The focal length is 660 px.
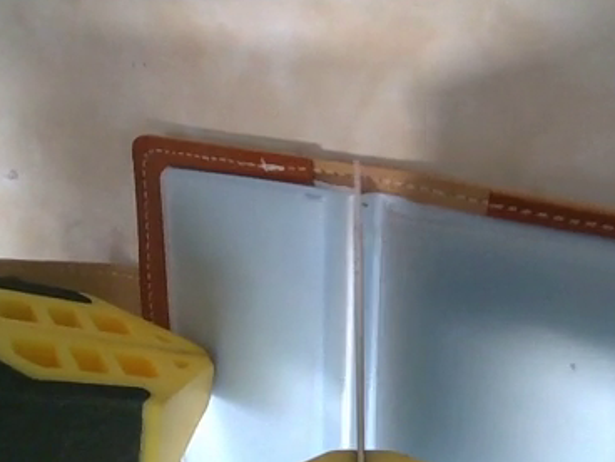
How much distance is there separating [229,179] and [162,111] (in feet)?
0.098

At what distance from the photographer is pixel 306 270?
161 millimetres

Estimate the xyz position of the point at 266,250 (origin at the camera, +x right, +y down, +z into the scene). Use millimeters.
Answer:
(-10, 5, 168)

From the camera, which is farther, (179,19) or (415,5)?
(179,19)

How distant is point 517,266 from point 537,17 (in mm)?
48

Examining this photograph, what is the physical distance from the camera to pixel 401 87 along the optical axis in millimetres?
139

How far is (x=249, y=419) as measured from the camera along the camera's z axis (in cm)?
18.5

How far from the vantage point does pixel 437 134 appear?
0.137m

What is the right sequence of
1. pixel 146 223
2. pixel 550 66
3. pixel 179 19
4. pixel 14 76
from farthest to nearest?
pixel 14 76
pixel 146 223
pixel 179 19
pixel 550 66

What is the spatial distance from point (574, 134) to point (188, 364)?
10.9 centimetres

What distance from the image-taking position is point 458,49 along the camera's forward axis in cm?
13.0

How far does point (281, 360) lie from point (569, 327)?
0.246 feet

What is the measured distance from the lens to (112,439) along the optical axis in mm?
142

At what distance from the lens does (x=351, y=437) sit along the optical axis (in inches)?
6.43

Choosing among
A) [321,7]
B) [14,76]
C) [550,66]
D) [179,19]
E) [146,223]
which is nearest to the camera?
[550,66]

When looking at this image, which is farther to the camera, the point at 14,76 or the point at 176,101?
the point at 14,76

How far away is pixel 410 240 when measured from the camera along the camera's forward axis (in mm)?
143

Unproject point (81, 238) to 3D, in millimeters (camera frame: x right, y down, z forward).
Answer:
(-71, 2, 215)

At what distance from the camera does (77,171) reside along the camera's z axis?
0.683 ft

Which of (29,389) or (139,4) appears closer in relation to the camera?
(29,389)

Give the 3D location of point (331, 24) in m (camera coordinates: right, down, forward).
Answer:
(0.006, -0.046, 0.146)

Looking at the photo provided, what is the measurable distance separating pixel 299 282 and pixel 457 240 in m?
0.044
